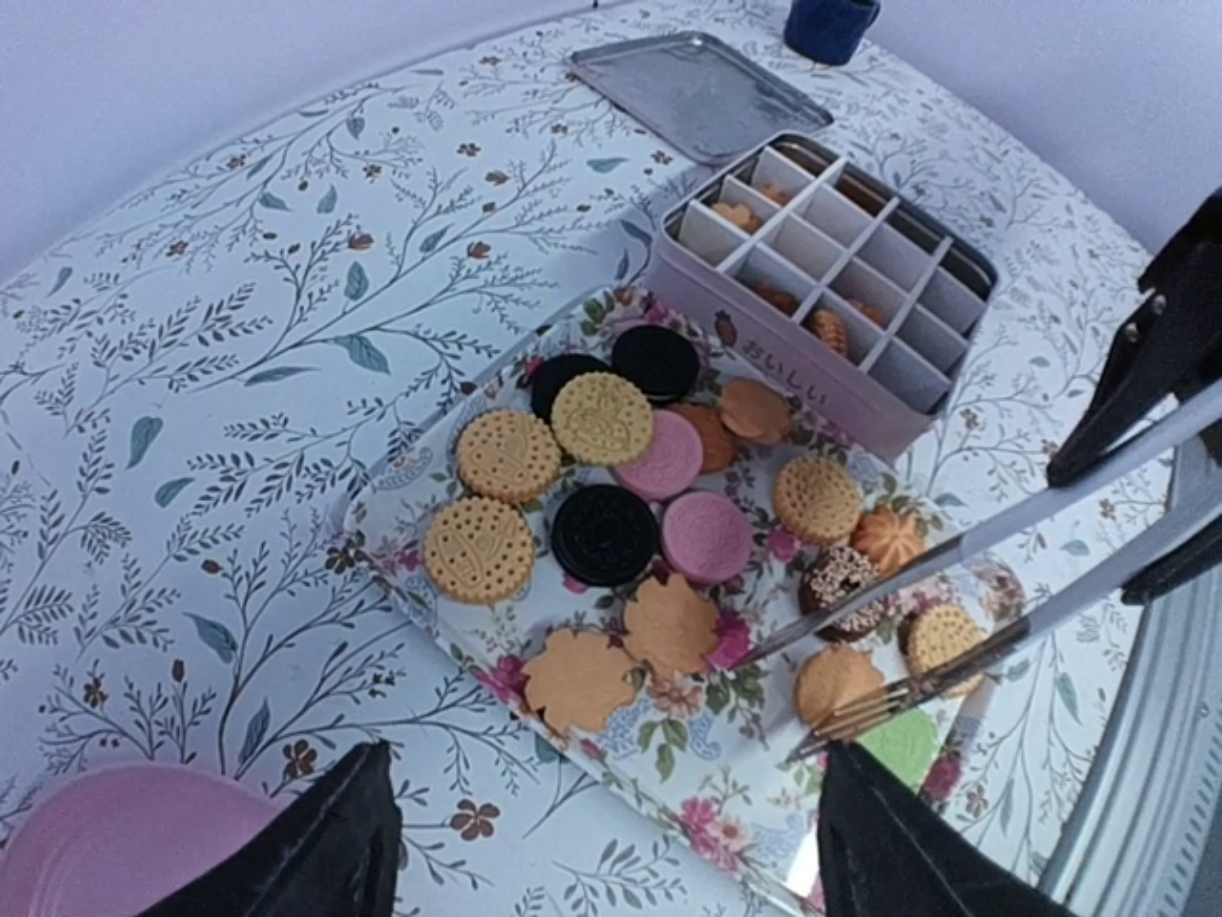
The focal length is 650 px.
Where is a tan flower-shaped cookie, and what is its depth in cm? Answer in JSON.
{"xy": [579, 686], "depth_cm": 24.6}
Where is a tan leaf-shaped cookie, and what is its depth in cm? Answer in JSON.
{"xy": [669, 619], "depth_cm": 26.4}
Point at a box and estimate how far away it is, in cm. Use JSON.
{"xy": [837, 243], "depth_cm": 35.7}
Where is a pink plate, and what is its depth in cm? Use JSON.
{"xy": [128, 831], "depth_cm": 18.3}
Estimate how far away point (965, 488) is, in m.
0.348
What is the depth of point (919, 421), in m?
0.294
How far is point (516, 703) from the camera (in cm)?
24.0
